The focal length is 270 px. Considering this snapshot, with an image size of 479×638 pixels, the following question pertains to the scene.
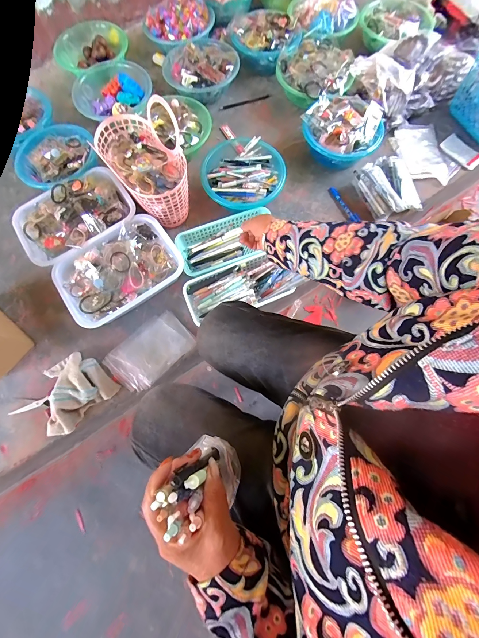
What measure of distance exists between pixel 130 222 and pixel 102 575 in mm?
907

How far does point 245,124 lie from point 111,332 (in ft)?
2.61

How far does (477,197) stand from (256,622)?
138.9 centimetres

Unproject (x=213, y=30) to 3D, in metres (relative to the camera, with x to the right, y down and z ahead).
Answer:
(-0.096, -1.065, 0.997)

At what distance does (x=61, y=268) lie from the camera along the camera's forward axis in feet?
2.15

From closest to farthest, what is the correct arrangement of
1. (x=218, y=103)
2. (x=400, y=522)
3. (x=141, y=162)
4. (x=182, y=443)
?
(x=400, y=522) < (x=182, y=443) < (x=141, y=162) < (x=218, y=103)

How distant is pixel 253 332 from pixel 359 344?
19.7 cm

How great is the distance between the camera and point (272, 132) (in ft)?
2.80

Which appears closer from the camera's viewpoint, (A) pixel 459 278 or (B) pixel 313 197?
(A) pixel 459 278

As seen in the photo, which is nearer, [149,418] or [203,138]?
[149,418]

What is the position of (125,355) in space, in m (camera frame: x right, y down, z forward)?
(-0.275, 0.087, 0.648)

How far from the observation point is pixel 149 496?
0.24 m

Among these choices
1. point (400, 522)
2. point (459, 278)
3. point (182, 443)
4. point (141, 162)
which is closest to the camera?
point (400, 522)

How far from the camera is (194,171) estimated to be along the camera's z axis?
813 millimetres

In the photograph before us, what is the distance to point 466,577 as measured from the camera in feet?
0.36

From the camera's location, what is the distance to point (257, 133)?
87.4cm

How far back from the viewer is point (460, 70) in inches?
33.71

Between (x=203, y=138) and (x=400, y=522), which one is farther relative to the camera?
(x=203, y=138)

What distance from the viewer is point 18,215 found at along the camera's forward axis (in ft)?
2.28

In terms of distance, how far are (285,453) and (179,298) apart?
50.8 centimetres

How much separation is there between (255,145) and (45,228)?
1.967ft

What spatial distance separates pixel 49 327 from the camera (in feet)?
2.27

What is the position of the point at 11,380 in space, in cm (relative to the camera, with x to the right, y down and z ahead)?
(-55.1, 14.9, 65.2)
